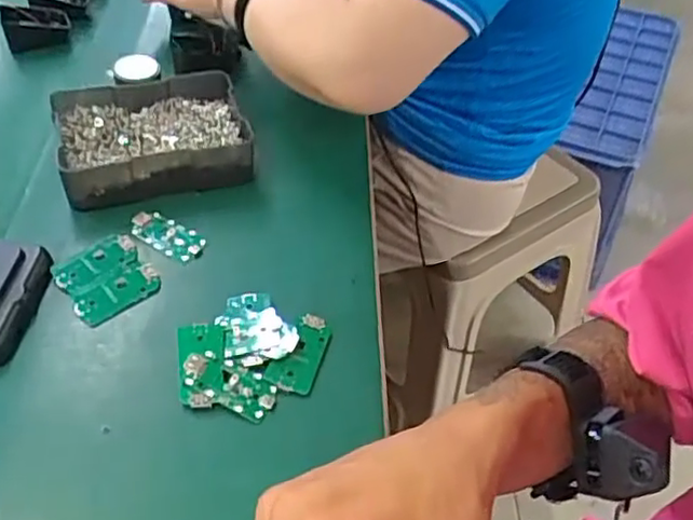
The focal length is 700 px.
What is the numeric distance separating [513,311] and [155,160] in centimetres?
97.8

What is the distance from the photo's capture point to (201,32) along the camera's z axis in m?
0.739

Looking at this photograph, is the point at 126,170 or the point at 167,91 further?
the point at 167,91

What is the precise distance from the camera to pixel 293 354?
1.626 feet

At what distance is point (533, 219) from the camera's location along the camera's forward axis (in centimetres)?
96.6

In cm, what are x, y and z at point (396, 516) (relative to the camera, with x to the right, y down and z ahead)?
(1.7, 8.9, 24.1)

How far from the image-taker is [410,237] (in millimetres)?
894

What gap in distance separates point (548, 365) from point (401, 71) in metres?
0.320

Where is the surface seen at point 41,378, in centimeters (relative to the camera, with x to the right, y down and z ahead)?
(-20.7, 8.0, 47.4)

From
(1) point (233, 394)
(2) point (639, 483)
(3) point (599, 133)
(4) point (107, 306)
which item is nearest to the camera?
(2) point (639, 483)

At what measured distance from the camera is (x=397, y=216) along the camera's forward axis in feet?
2.867

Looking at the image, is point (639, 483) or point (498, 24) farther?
point (498, 24)

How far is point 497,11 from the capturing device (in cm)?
61.9

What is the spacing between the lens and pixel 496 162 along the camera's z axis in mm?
819

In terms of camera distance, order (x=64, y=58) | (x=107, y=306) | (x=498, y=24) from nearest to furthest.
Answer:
(x=107, y=306) → (x=498, y=24) → (x=64, y=58)

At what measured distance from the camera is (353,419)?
1.556 feet

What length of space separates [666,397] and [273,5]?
0.450 meters

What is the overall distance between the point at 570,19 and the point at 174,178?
1.378 ft

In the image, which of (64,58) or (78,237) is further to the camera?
(64,58)

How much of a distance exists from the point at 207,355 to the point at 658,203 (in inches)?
60.80

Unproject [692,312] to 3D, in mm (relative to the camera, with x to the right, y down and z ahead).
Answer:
(179, 27, 362)

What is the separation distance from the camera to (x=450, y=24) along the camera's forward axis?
0.594m

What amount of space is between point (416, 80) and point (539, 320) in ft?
3.091
